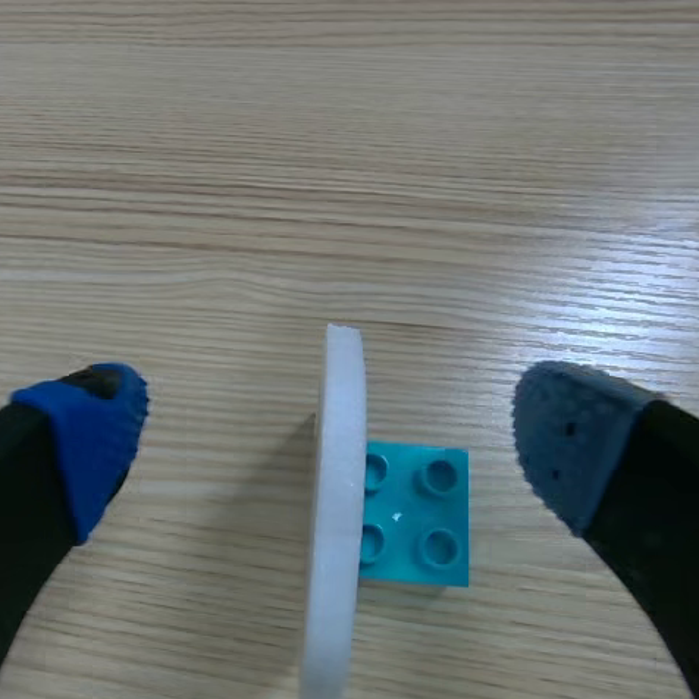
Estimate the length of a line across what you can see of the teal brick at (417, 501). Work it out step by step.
Actual size ≈ 3.1 cm
Edges: (413, 584), (421, 446)
Size in the image = √((421 - 413)² + (584 - 446)²) = 138 px
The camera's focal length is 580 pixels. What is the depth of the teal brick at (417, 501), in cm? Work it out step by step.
Depth = focal length · actual size / size in the image = 580 · 3.1 / 138 = 13.0 cm
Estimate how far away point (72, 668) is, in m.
0.150
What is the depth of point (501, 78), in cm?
19.5
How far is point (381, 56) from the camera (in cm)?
20.3
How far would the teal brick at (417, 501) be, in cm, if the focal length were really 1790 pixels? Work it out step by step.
Depth = focal length · actual size / size in the image = 1790 · 3.1 / 138 = 40.2 cm
